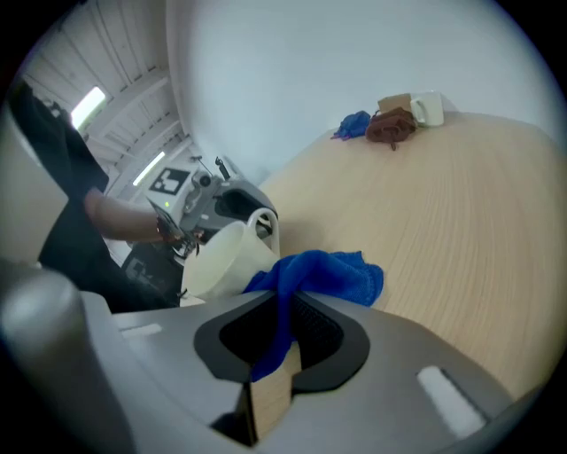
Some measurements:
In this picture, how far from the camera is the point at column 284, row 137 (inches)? approximately 40 inches
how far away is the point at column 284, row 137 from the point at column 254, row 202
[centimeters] approximately 110 centimeters
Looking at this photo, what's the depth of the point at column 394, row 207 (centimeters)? approximately 15 centimeters
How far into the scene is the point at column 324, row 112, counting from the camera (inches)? approximately 24 inches
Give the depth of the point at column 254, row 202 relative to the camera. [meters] approximately 0.19 meters
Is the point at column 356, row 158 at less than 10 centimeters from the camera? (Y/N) N
